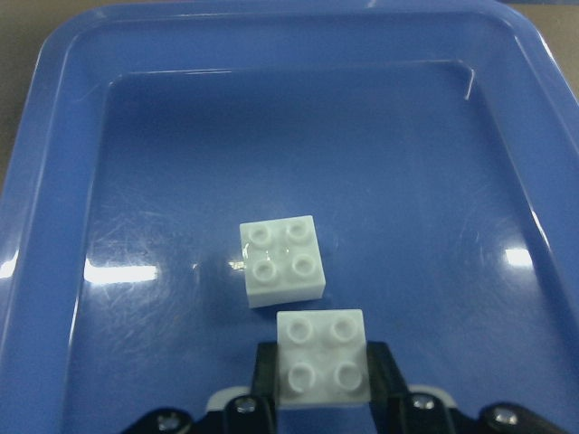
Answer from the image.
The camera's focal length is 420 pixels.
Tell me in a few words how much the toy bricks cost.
Can't tell from the photo.
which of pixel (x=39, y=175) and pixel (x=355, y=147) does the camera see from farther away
pixel (x=355, y=147)
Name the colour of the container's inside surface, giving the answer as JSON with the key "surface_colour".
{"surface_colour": "blue"}
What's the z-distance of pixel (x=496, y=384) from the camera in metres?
0.170
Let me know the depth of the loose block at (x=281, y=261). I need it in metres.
0.171
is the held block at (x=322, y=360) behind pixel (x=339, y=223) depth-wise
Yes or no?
No.
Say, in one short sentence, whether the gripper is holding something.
Yes, the gripper is holding a brick.
